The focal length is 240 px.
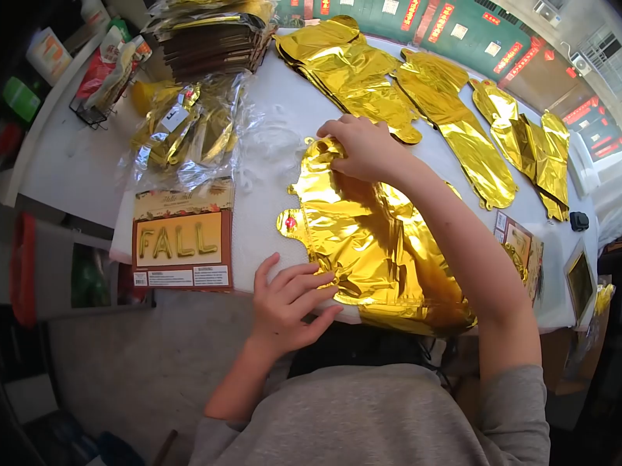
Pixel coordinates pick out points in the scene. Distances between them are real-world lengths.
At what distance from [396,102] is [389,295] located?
34.3cm

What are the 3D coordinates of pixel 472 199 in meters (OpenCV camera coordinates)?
(0.279, -0.064, 0.346)

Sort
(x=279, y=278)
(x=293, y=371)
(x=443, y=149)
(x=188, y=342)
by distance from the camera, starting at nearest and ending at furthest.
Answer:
(x=279, y=278) < (x=443, y=149) < (x=293, y=371) < (x=188, y=342)

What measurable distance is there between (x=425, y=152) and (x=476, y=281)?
0.241 m

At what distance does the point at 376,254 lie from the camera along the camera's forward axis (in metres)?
0.336

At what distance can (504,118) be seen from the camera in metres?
0.364

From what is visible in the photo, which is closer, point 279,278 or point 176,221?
point 279,278

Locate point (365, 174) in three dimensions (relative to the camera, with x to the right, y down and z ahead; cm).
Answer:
(6.2, -6.9, 26.8)

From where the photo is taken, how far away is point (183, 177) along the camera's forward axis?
30.3 cm

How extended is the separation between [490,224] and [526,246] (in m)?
0.112

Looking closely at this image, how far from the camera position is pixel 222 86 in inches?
13.64

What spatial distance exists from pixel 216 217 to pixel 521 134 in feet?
2.077

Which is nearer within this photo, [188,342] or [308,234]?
[308,234]

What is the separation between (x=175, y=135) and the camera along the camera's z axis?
32.4 centimetres

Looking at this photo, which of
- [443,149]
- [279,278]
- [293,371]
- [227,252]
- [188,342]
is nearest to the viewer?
[279,278]

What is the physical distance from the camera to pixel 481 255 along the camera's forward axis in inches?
8.10

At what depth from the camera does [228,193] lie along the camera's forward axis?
0.342 metres

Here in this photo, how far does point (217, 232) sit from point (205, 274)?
0.062m

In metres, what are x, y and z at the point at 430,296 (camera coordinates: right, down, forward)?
(0.178, 0.094, 0.317)

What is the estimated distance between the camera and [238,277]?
0.323m

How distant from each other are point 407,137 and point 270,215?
25.3 cm

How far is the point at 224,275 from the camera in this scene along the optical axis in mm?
321

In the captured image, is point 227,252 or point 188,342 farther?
point 188,342
